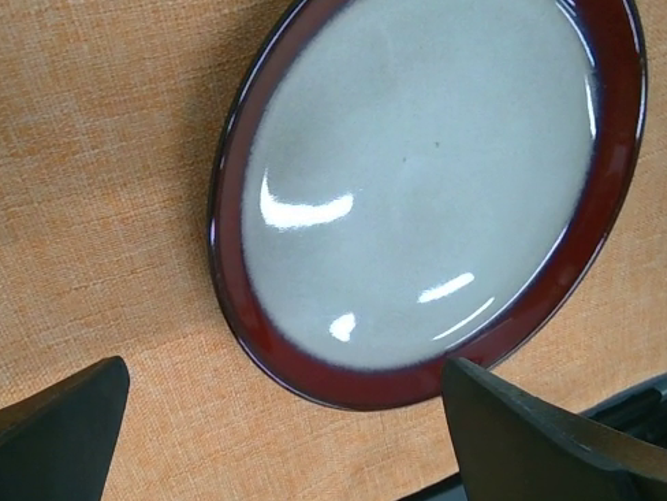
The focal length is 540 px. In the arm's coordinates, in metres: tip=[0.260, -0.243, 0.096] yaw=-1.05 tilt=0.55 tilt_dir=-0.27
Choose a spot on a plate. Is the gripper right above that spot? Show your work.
Plate: at (435, 126)
Going straight down, the gripper lands at: (222, 287)
Error right in the picture: about 0.092 m
Error up in the picture: about 0.048 m
Picture right, in the arm's axes = (cos(yaw), sin(yaw)) = (cos(-1.05), sin(-1.05)) = (0.498, -0.867)
Picture up, in the arm's axes = (-sin(yaw), cos(yaw)) = (0.867, 0.498)
Move = error right * picture right + error up * picture up = 0.092 * (0.498, -0.867) + 0.048 * (0.867, 0.498) = (0.087, -0.056) m
New position = tip + move = (0.260, -0.243) + (0.087, -0.056) = (0.347, -0.299) m
Distance to move = sqrt(0.087^2 + (-0.056)^2) = 0.103 m
Lined up (within 0.02 m)? 0.103 >= 0.02, so no
